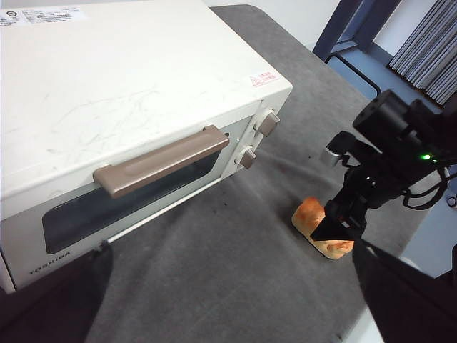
Would the hand remain short of the handle seen at (127, 176) following a 27 cm forward move along its axis?

no

how much distance between gripper fingers and the golden-brown bread seen at (310, 214)
No need to be exact. Tell me briefly.

I estimate 42 cm.

gripper to the handle seen at (127, 176): go left or go right? Tell me briefly.

Left.

